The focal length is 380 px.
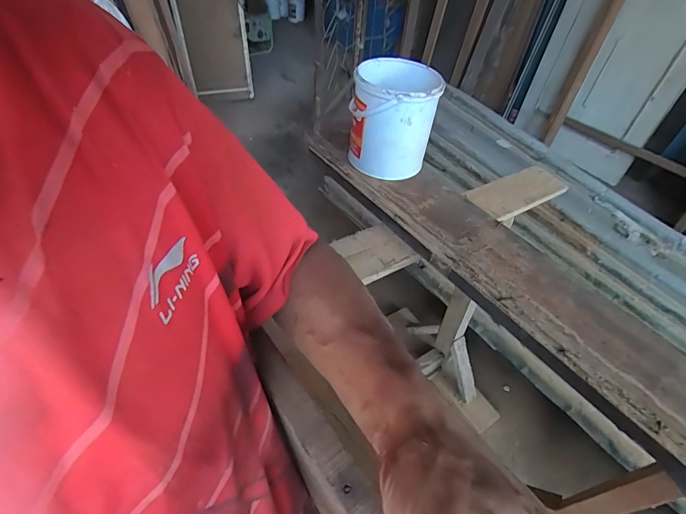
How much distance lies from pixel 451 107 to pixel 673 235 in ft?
3.584

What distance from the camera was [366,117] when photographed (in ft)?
2.566

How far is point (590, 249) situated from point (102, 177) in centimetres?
179.4

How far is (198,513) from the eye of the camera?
0.720 ft

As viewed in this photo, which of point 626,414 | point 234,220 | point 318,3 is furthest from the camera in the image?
point 318,3

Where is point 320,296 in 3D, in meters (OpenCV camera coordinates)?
(-0.018, 0.032, 0.310)

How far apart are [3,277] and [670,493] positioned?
1051 mm

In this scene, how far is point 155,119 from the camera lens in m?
0.205

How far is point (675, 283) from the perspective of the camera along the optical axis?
144.5cm

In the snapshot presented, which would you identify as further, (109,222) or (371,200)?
(371,200)

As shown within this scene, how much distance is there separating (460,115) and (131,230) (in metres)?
1.918

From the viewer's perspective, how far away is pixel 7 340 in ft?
0.404

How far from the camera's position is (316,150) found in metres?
0.922

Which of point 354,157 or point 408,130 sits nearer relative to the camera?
point 408,130

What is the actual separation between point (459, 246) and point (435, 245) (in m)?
0.045

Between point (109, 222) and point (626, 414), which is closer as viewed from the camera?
point (109, 222)

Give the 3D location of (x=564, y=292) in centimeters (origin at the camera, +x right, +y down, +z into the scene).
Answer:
(38.5, 6.2, 65.3)

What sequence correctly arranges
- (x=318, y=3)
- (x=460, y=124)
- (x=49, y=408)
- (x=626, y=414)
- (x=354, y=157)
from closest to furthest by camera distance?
(x=49, y=408) → (x=626, y=414) → (x=354, y=157) → (x=460, y=124) → (x=318, y=3)

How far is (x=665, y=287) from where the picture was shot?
144.9 cm

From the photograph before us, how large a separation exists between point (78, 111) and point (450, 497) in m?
0.236

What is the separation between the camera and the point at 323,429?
1.010ft

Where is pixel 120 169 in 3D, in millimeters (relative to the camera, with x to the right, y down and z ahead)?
(-106, -41, 188)

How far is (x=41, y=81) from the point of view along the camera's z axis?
0.556ft
